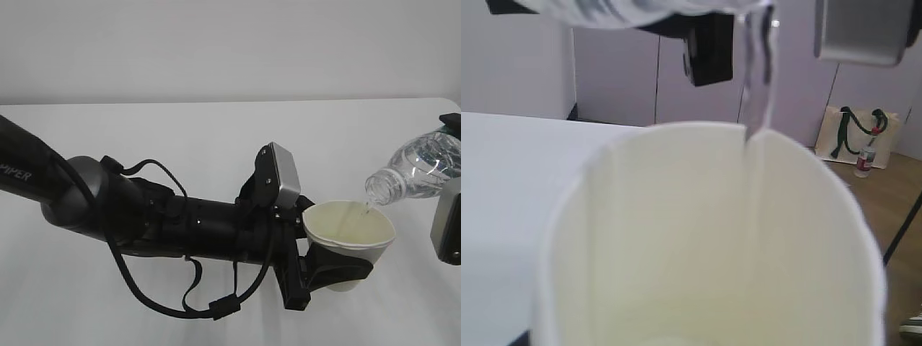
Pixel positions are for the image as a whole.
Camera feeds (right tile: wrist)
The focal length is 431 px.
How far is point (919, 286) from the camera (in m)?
1.413
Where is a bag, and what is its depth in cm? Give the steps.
Pixel: (857, 132)
Opposite edges: (820, 130), (896, 141)
Apparent span = √((896 − 820)² + (141 − 130)²) = 77 px
Actual span ≈ 37.1 cm
Depth = focal length × actual span ÷ apparent span = 431 × 37.1 ÷ 77 = 207.7 cm
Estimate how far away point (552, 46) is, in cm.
150.6
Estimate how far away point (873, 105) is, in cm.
212.8
